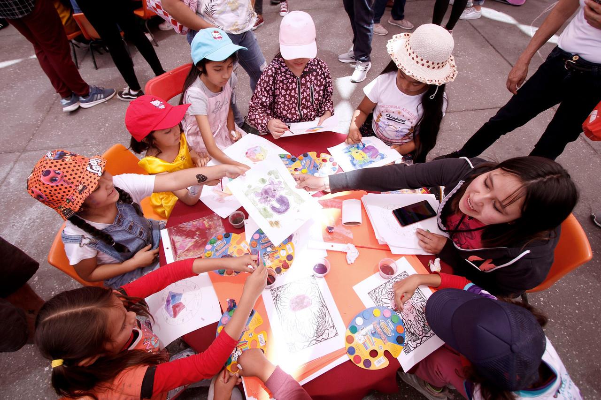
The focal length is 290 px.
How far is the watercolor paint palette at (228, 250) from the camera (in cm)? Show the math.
Edges: (202, 253), (250, 253)
Physical span across the view ≈ 22.6 cm
Span in pixels = 250 - 202 = 48 px
Depth = focal length * physical span / span in pixels = 290 * 22.6 / 48 = 136.5 cm
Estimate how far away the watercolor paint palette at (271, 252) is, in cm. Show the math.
Edges: (249, 250), (294, 250)
Physical span across the view ≈ 20.9 cm
Span in pixels = 294 - 249 = 45 px
Depth = focal length * physical span / span in pixels = 290 * 20.9 / 45 = 134.7 cm
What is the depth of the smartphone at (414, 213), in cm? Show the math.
Edges: (396, 219), (432, 207)
Physical span across the view ≈ 19.4 cm
Span in pixels = sqrt((432 - 396)^2 + (219 - 207)^2) = 38 px
Depth = focal length * physical span / span in pixels = 290 * 19.4 / 38 = 148.1 cm
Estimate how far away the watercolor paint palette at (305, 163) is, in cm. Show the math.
Edges: (283, 163), (336, 163)
Physical span across the view ≈ 31.2 cm
Span in pixels = 336 - 283 = 53 px
Depth = focal length * physical span / span in pixels = 290 * 31.2 / 53 = 170.7 cm
